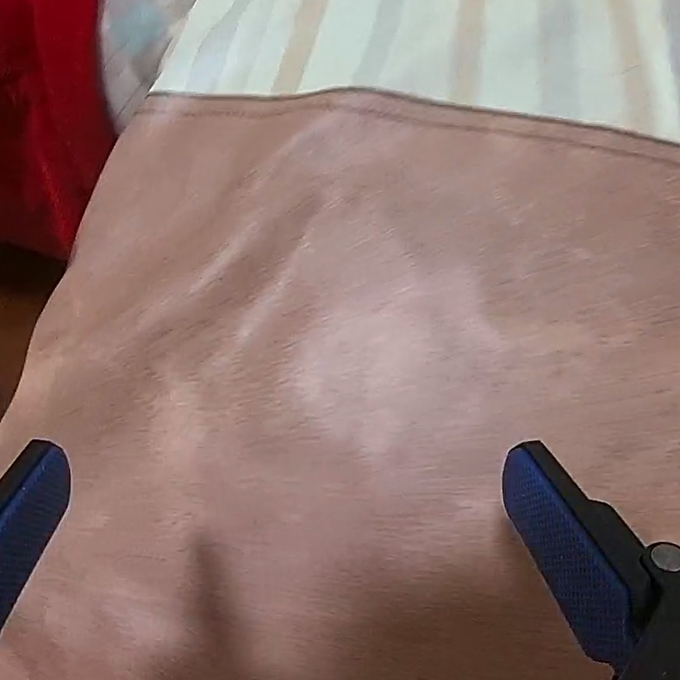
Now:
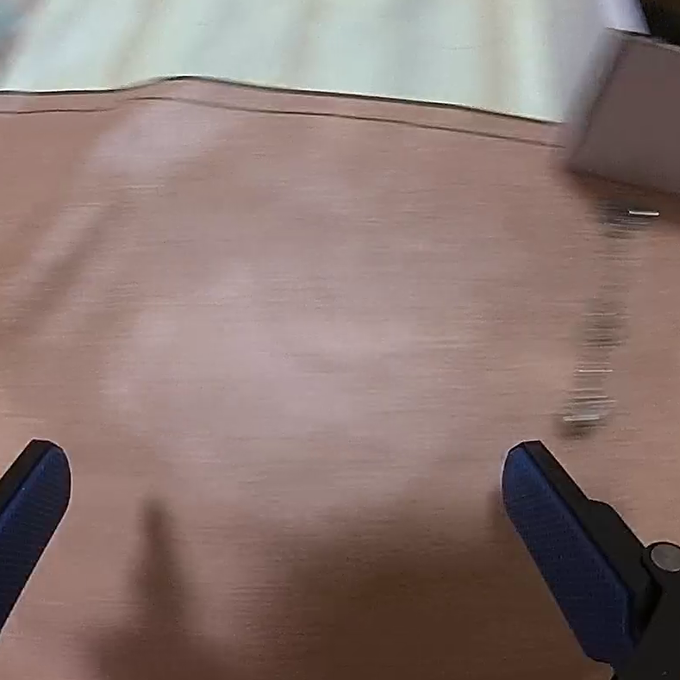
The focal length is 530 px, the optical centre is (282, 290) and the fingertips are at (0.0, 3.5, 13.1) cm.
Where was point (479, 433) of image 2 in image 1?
[637, 425]
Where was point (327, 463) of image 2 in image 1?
[490, 454]
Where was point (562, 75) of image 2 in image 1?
out of view
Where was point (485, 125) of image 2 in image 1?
[634, 146]
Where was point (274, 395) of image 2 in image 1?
[453, 390]
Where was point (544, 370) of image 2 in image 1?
out of view
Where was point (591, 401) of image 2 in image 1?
out of view
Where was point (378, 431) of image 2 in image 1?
[550, 423]
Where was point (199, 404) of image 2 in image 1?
[383, 398]
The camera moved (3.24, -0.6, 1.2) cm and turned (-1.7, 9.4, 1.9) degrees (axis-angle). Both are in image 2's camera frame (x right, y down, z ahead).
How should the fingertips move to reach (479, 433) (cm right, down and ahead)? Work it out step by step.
Same point in image 1: (637, 425)
Lens distortion: too large to triangulate
Depth ≈ 14.2 cm
Right of the camera ≈ 5.7 cm
Down from the camera ≈ 4.1 cm
Offset = (right, down, depth) - fingertips = (5.7, 4.1, 14.2) - (0.0, 3.5, 13.1) = (5.7, 0.6, 1.1) cm
Between the fingers? no
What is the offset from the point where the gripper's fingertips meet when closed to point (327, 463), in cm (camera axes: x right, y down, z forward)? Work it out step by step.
Same point in image 1: (490, 454)
Lens distortion: too large to triangulate
Depth ≈ 14.5 cm
Right of the camera ≈ 1.3 cm
Down from the camera ≈ 4.9 cm
Offset = (right, down, depth) - fingertips = (1.3, 4.9, 14.5) - (0.0, 3.5, 13.1) = (1.3, 1.4, 1.4) cm
Between the fingers? maybe
